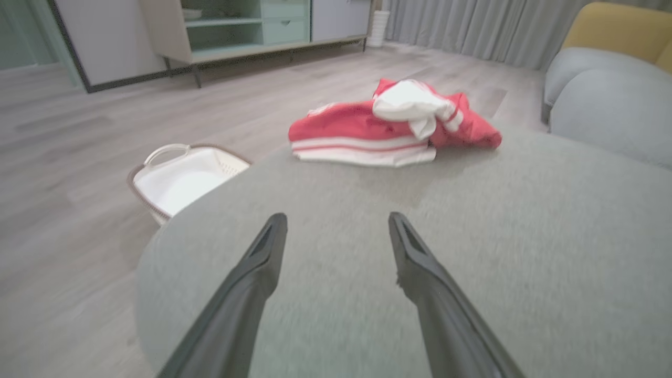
The z-distance from the camera to point (553, 167) is 0.274 m.
A straight line from point (314, 263) to point (207, 171) would be 0.591 m long.
The range from the camera to point (166, 85) is 1.488 m.
Comparing point (207, 171) and point (621, 270), the smaller distance from the camera belongs to point (621, 270).
Taking point (196, 275) as the reference, point (439, 188) is farther away by 0.066 m.
Point (166, 85) and point (621, 270) are 1.932 m apart.
The camera is separated from point (314, 263) by 0.178 m.
The distance separating point (196, 275) and point (439, 188) is roughly 0.210 m.
